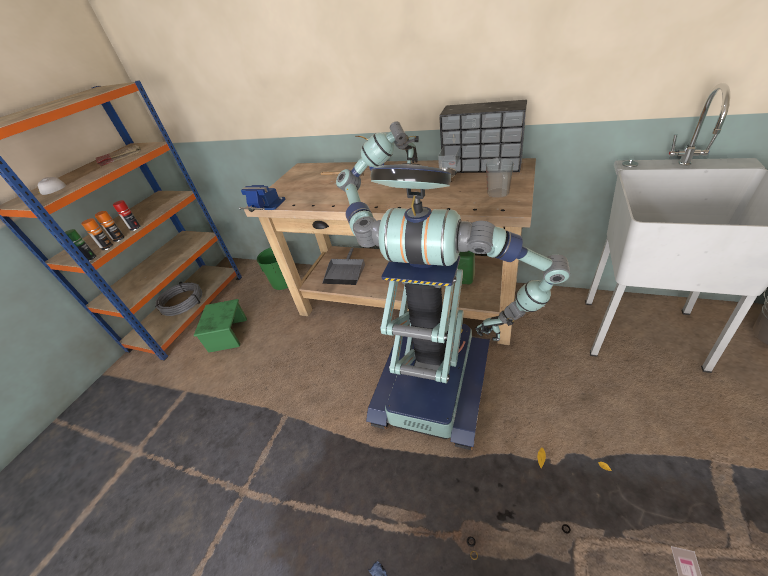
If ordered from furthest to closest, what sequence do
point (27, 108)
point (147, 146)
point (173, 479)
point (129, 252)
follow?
point (129, 252), point (147, 146), point (27, 108), point (173, 479)

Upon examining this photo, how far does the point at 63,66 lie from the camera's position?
6.916 ft

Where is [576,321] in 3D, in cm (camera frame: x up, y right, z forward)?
(-20.1, 115.6, 219.3)

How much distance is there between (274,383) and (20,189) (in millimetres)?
1535

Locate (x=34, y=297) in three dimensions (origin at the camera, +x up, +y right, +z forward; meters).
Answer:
(-0.054, -1.996, 2.086)

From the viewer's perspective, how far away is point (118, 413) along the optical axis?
2201 mm

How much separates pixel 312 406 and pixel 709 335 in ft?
7.213

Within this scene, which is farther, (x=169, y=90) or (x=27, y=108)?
(x=169, y=90)

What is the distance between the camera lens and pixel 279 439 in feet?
6.255

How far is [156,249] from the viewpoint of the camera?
275.6 cm

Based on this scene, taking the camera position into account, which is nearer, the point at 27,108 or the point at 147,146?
the point at 27,108

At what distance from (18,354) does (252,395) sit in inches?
51.25

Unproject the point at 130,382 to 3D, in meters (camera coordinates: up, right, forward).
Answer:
(-0.615, -1.651, 2.379)

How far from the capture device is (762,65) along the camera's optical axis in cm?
145.9

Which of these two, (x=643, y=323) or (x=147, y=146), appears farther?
(x=147, y=146)

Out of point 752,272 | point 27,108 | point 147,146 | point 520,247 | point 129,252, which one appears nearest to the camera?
point 520,247

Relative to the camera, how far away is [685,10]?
1428mm

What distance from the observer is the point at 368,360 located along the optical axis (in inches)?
87.11

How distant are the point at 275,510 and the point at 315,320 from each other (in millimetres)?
1196

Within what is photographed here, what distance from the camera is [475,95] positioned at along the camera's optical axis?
1857mm

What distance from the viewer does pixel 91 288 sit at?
236.1 centimetres

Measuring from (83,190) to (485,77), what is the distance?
2.153 meters

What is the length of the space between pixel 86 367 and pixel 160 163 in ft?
4.951
